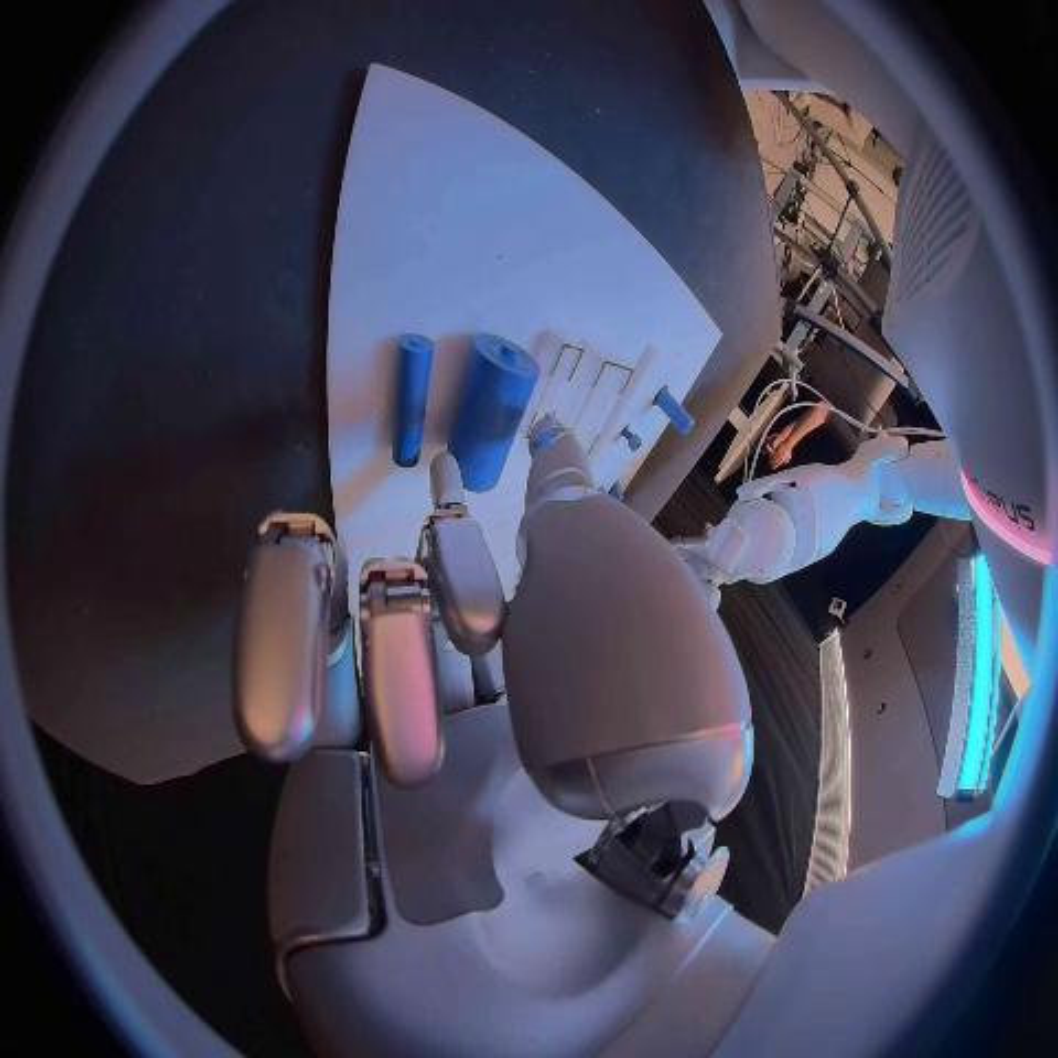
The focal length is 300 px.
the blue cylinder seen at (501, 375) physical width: 1.1 in.
